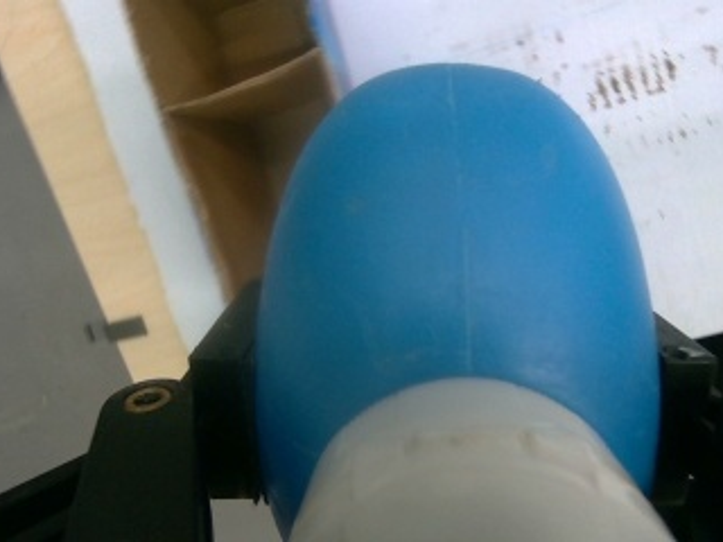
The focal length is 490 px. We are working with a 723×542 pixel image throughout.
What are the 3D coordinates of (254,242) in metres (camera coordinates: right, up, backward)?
(-0.079, 0.021, -0.366)

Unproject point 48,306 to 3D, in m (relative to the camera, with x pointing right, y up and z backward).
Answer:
(-0.778, -0.087, -1.241)

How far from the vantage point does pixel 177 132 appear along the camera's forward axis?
0.939 ft

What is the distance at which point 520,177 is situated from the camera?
7.2 centimetres

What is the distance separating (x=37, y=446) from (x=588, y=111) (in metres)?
1.530

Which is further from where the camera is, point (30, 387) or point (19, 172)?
point (30, 387)

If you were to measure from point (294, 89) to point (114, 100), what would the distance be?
0.222 meters

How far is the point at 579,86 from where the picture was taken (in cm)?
40.4

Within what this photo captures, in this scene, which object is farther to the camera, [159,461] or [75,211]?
[75,211]

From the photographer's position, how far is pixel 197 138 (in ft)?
1.026

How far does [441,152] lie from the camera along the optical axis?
0.240ft

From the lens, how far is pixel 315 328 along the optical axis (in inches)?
2.77

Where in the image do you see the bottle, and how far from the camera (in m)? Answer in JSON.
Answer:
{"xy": [464, 281], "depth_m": 0.067}

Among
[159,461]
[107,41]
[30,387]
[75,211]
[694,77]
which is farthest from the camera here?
[30,387]

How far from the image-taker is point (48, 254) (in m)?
1.211

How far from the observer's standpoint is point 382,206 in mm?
72

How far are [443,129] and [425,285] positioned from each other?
2.5 cm

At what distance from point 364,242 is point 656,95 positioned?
1.424 feet
